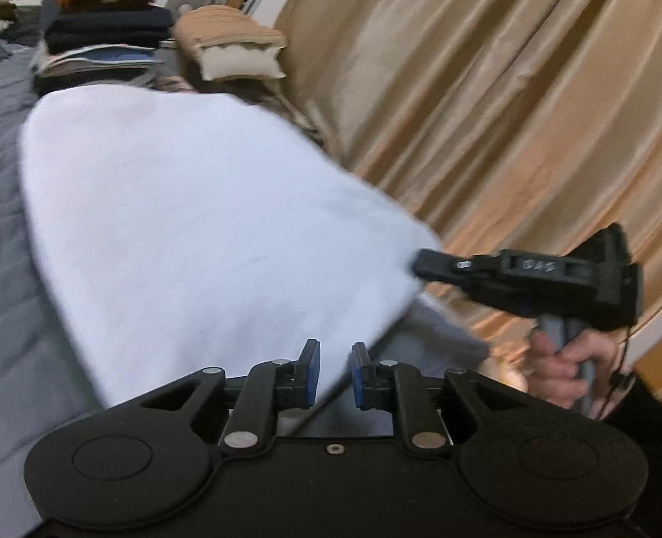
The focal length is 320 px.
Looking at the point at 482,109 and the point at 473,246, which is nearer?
the point at 482,109

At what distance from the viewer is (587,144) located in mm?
635

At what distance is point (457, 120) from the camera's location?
806mm

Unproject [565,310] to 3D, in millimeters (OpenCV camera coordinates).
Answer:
(169, 30, 186)

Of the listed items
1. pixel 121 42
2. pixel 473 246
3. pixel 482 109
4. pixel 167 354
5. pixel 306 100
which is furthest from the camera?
pixel 306 100

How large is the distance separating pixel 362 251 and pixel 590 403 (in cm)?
22.1

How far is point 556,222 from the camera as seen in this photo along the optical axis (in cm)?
75.0

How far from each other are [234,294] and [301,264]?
0.046 meters

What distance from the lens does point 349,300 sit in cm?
18.8

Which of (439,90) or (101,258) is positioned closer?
(101,258)

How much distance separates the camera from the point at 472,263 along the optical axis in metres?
0.205

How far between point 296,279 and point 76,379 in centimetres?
15.8

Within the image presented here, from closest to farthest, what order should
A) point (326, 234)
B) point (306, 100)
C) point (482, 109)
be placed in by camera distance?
point (326, 234) < point (482, 109) < point (306, 100)

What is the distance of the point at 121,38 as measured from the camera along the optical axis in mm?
344

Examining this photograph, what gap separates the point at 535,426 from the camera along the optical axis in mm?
56

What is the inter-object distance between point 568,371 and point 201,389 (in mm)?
234

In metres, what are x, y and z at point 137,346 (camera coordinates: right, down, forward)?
(-0.084, 0.033, 0.118)

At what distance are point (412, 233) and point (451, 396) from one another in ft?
0.631

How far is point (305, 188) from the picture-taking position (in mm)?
219

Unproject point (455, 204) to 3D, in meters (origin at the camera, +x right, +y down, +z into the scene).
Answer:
(0.379, -0.196, 0.918)

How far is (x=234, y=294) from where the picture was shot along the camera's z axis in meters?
0.154

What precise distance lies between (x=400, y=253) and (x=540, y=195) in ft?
2.573

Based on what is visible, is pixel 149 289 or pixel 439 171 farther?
pixel 439 171
